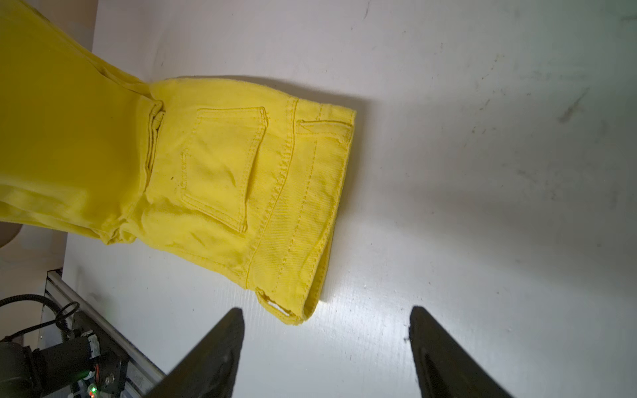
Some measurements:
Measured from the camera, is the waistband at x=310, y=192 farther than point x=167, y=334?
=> no
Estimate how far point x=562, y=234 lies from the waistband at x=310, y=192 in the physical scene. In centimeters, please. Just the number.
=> 16.9
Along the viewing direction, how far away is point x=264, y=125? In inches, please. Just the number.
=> 8.7
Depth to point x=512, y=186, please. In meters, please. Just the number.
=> 0.149
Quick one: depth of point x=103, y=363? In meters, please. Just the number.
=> 0.367
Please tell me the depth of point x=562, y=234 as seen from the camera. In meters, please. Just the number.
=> 0.137
